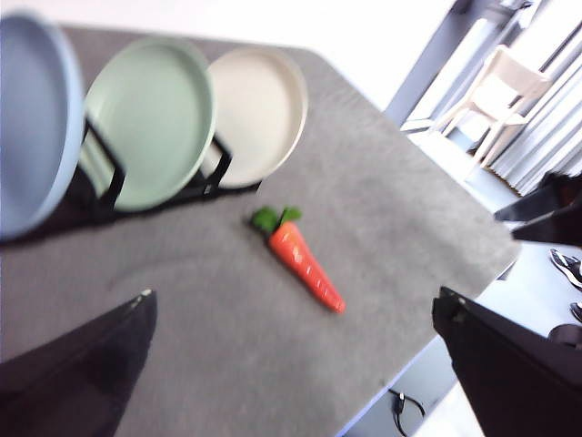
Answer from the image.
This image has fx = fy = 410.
Input: When the rack near (102, 206) is moved to the green plate near (150, 119), is the motion up or down in the image?
Output: up
Input: To reach the green plate near (150, 119) in this image, which way should the carrot near (305, 259) go vertically?
Output: up
Input: The green plate near (150, 119) is fixed in place; which horizontal direction should the carrot near (305, 259) be shifted to reach it?
Output: left
Input: which direction does the carrot near (305, 259) need to be dragged to reach the rack near (102, 206), right or left?
Output: left
